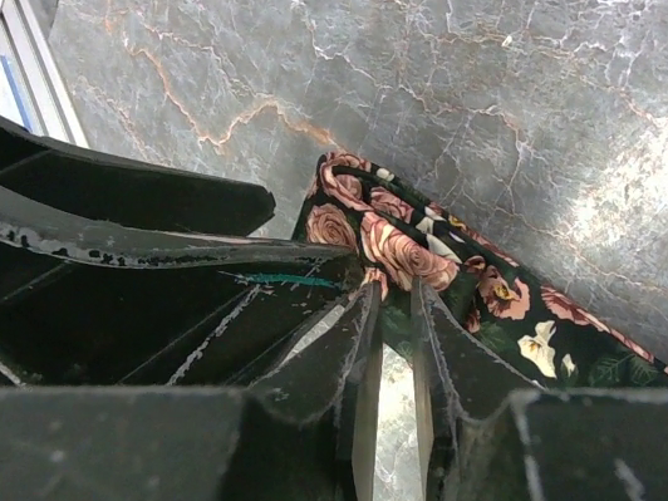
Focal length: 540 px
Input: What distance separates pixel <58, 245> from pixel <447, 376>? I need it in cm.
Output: 7.3
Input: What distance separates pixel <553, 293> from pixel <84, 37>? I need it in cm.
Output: 34.3
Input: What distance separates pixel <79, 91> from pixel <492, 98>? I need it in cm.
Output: 30.7
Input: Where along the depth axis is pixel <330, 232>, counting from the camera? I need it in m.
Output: 0.174
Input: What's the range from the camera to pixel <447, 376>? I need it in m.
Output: 0.083
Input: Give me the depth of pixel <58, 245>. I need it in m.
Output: 0.104
